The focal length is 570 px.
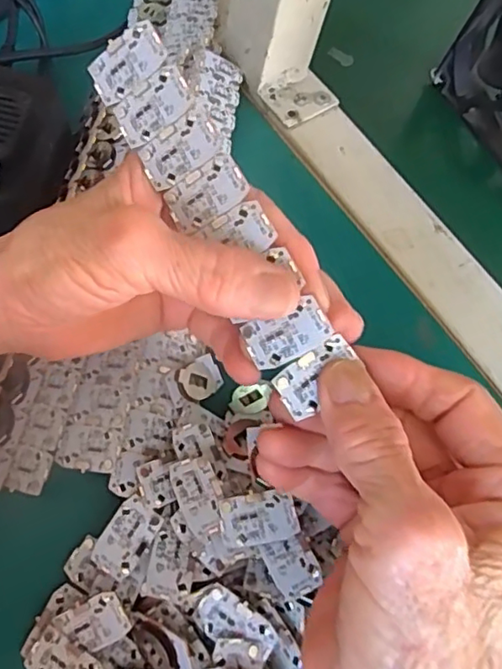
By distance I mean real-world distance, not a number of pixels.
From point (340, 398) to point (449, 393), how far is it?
0.036m

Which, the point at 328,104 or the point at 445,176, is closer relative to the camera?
the point at 328,104

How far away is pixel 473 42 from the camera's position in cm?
34.5

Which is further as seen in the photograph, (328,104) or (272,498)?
(328,104)

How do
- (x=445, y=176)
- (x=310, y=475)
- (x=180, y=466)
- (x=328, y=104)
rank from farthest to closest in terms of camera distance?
(x=445, y=176) → (x=328, y=104) → (x=180, y=466) → (x=310, y=475)

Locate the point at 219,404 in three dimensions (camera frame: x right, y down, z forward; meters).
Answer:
(-0.017, 0.031, 0.274)

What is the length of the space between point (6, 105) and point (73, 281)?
129mm

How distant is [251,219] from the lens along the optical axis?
0.189 metres

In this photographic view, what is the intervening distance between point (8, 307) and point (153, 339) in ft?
0.278

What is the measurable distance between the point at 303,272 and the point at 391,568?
0.284 ft

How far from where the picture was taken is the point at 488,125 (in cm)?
35.8

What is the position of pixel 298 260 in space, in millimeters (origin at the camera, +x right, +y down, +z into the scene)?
(15, -26, 190)

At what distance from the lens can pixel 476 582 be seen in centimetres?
16.3

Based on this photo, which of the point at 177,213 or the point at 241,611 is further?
the point at 241,611

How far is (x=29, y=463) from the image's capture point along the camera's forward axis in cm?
23.8

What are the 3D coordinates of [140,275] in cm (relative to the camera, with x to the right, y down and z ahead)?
(-3.5, -1.9, 17.7)

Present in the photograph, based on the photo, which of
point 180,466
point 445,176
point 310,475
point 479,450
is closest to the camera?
point 479,450

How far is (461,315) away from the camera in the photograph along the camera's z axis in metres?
0.315

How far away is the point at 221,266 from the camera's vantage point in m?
0.180

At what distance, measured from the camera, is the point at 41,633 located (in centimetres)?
22.8

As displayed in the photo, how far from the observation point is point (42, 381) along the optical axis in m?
0.250

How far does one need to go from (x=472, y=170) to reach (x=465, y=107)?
46 mm

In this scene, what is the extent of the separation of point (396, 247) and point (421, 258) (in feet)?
0.047
